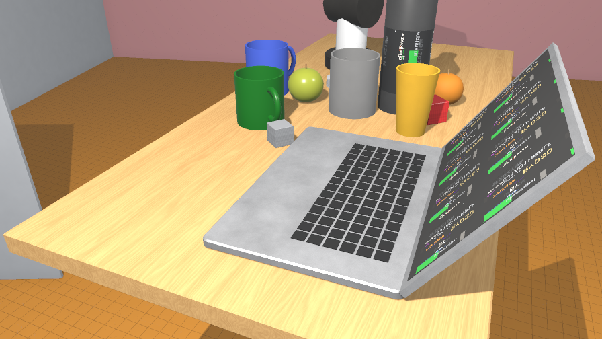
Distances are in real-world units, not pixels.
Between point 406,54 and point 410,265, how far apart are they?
18.12 inches

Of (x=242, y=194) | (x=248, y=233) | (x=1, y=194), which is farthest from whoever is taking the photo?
(x=1, y=194)

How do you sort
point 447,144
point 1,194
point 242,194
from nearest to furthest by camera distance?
point 242,194, point 447,144, point 1,194

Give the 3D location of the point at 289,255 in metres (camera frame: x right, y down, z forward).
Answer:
(-0.013, 0.092, 0.496)

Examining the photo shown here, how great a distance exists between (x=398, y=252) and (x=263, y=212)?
0.17m

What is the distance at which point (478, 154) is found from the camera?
541 mm

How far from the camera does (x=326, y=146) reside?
0.73 meters

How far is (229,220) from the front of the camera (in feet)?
1.81

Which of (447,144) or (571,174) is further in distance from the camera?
(447,144)

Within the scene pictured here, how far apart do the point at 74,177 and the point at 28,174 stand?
90.6 cm

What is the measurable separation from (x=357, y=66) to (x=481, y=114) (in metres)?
0.24

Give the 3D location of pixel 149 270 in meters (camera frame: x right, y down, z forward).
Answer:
(-0.161, 0.107, 0.494)

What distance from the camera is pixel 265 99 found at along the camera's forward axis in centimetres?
78.3

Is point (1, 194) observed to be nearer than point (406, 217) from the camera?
No

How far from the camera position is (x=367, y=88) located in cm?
83.0

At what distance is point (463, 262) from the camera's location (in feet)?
1.66

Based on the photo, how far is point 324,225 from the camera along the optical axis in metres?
0.54

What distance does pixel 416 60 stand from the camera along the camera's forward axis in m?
0.82

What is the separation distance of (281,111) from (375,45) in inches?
24.36

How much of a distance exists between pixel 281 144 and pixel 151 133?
2.25m

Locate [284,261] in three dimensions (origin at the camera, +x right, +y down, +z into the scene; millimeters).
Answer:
(-17, 97, 490)

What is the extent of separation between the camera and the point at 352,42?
1.08m
